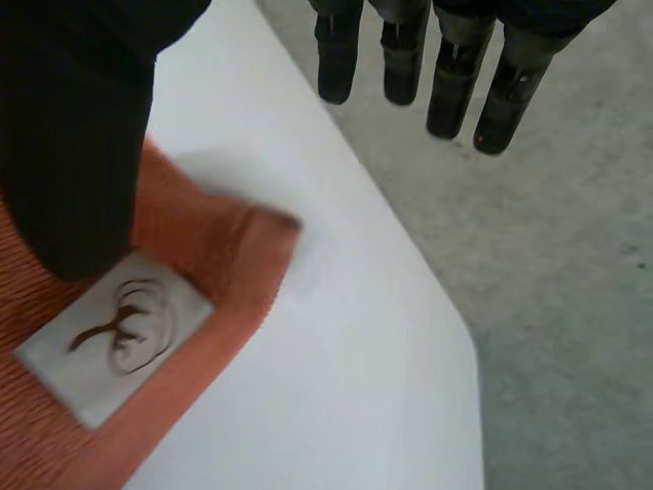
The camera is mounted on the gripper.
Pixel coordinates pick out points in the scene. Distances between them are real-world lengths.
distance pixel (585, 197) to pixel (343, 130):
29.1 cm.
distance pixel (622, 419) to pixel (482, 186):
36.4 cm.
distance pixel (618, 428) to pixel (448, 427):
36.0 cm.
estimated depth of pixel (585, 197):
45.7 cm.
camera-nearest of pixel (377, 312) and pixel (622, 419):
Pixel (377, 312).
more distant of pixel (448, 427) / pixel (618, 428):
Pixel (618, 428).
